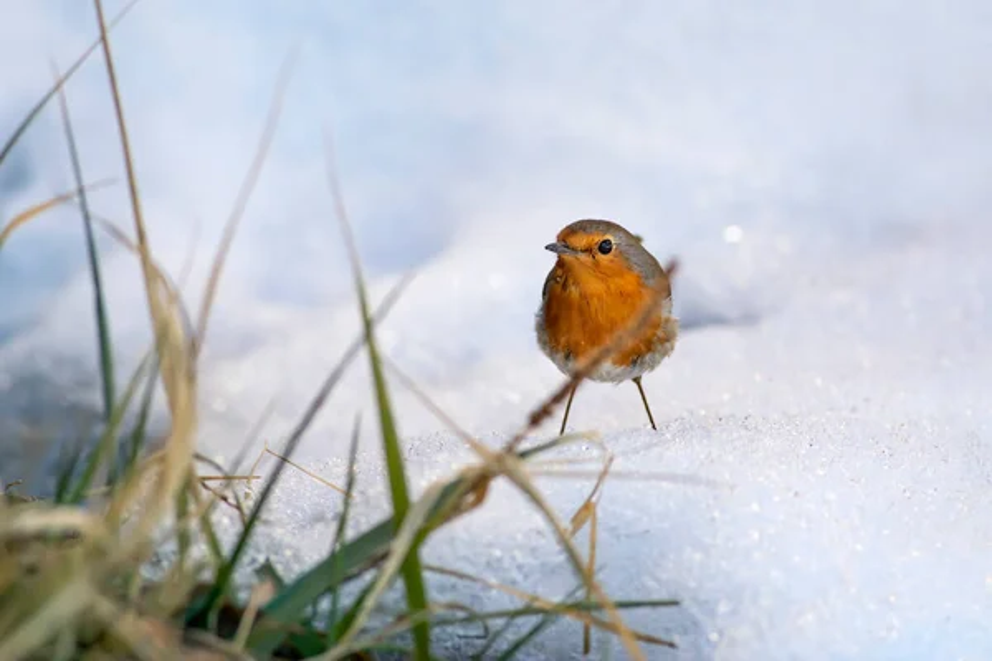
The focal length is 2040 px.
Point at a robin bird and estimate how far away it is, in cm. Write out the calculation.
Position in the image: (605, 306)
Edge pixels: (589, 220), (653, 428)
Span in the image = sqrt((653 - 589)^2 + (428 - 220)^2) = 218 px
Actual span: about 10.5 cm
Depth = focal length * actual span / span in the image = 2040 * 10.5 / 218 = 98.3 cm
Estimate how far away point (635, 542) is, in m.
0.69
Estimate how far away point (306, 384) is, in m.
1.23
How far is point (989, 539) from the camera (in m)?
0.74
